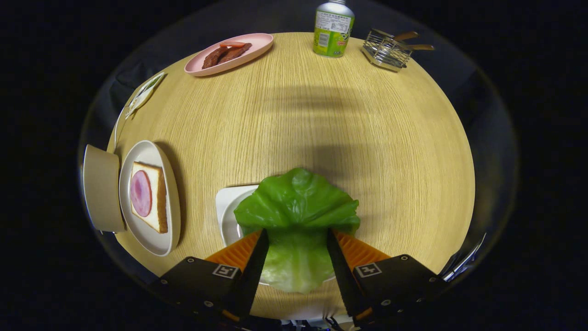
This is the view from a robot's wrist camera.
the desk seen at (321,119) camera range - 172 mm
straight-line distance the leafy greens seen at (297,216) to the point at (412,139) - 196 mm
further back: the point at (321,235) or the point at (360,81) - The point at (360,81)
camera range to the white tray seen at (226,207) - 145 mm
